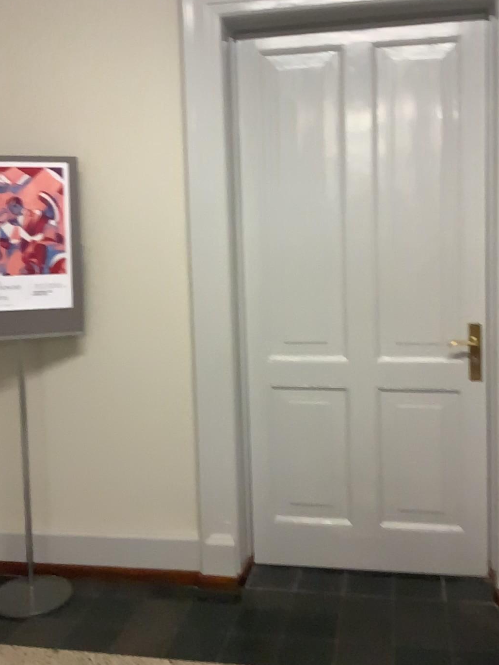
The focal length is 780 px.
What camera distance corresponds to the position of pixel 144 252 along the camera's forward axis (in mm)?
3226

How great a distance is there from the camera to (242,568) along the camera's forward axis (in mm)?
3405

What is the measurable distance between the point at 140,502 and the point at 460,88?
2.18 m

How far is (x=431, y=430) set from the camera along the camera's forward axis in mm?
3303

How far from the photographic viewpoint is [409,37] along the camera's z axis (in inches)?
120

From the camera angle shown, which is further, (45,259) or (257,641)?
(45,259)

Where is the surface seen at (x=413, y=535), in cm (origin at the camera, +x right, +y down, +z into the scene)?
(70, 86, 339)

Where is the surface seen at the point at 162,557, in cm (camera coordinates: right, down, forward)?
(-37, 96, 338)

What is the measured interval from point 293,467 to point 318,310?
27.5 inches

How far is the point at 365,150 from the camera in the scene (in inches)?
125

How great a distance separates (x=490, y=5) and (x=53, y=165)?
179 centimetres

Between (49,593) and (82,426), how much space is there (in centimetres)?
68

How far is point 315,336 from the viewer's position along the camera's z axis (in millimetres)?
3328

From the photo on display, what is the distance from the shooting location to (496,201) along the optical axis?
10.0 feet

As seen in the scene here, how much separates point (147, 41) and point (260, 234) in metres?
0.92

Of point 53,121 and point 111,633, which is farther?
point 53,121

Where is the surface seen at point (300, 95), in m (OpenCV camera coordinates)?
(0.21, -0.98, 3.18)

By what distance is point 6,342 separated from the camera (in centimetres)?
339

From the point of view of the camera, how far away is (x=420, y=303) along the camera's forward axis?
3.23 m

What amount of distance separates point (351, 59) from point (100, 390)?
174 centimetres
